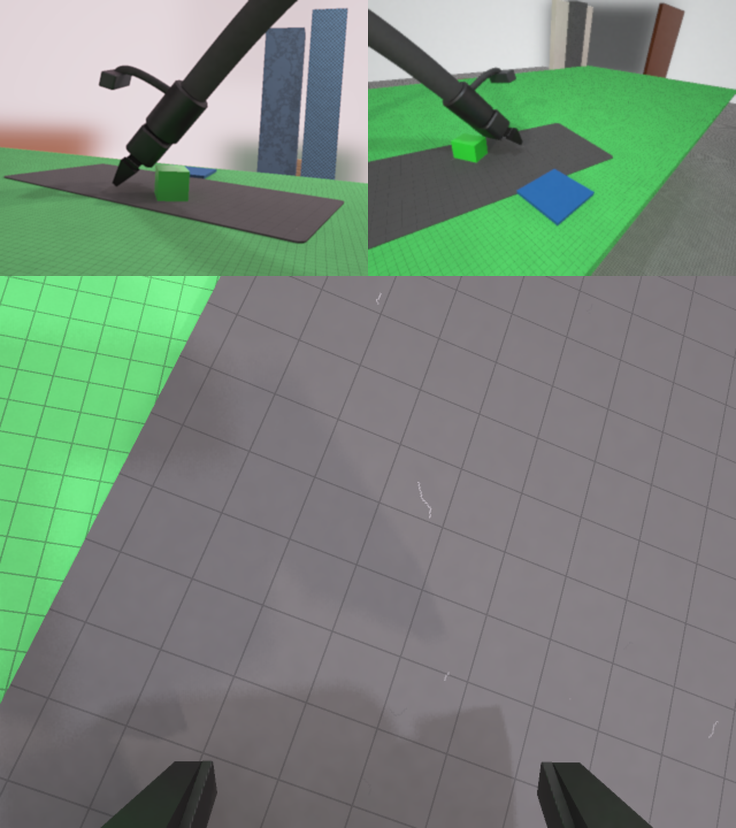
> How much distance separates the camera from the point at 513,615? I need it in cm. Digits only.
16.7
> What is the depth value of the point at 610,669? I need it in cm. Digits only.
16.8
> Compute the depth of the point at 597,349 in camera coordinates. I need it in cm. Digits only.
19.5
